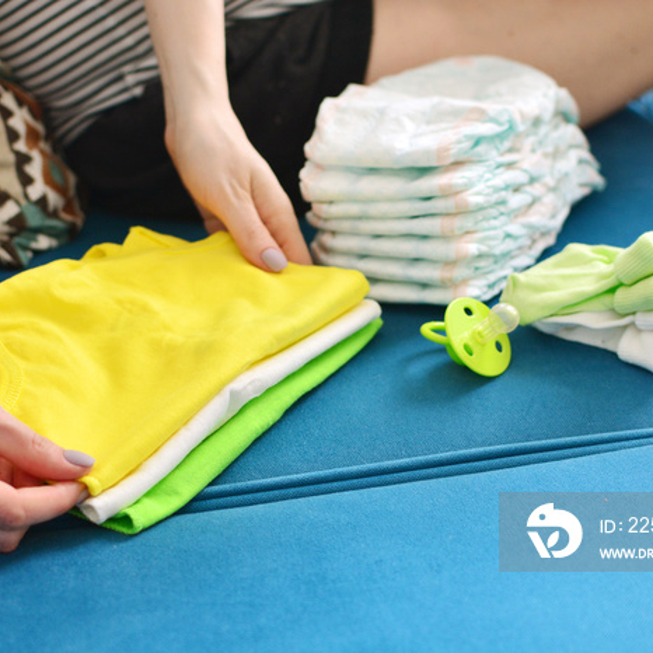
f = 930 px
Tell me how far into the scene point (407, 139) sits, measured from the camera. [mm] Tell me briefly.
The distance between the lens and point (407, 139) is 589 mm.
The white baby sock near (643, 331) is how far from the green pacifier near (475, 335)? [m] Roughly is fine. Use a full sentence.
Taking depth into account, the green pacifier near (475, 335) and the white baby sock near (643, 331) are 0.10 m apart.
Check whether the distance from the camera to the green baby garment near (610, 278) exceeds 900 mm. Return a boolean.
false
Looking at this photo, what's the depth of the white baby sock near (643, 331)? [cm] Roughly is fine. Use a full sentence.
Measured from the camera, the white baby sock near (643, 331) is 55 cm away.
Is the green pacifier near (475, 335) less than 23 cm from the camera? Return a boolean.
false
